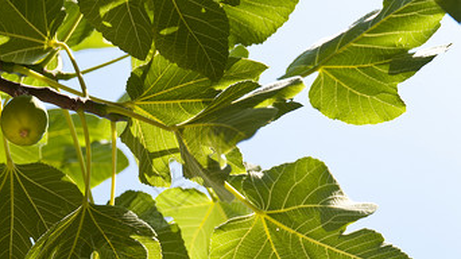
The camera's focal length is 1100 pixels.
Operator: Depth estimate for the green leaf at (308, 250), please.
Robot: 90.9 cm
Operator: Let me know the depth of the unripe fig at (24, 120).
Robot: 82.8 cm
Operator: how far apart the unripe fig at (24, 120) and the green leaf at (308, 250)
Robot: 25.9 cm
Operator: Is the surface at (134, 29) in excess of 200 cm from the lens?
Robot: No
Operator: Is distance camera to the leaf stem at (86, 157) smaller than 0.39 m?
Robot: No
